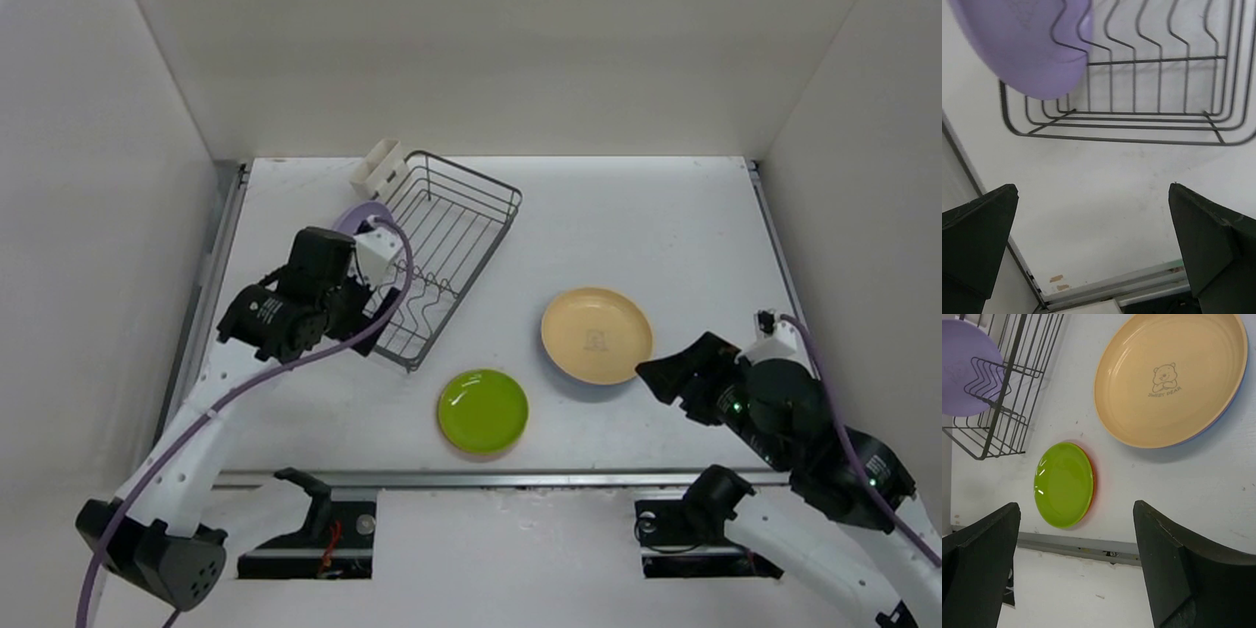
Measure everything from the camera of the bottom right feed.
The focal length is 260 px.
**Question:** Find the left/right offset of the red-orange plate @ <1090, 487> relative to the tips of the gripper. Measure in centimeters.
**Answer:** Around 1.5 cm to the right.

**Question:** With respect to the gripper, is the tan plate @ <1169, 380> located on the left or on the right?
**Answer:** Hmm, right.

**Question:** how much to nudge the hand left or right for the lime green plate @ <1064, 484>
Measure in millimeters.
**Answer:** My estimate is 31 mm to the left.

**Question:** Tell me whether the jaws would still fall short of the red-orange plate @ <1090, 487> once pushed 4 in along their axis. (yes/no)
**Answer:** yes

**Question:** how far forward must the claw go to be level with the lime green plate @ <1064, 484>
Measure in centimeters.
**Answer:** Roughly 20.6 cm ahead of the tips.

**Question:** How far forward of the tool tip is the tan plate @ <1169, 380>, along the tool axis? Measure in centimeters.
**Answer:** Still 23.0 cm.

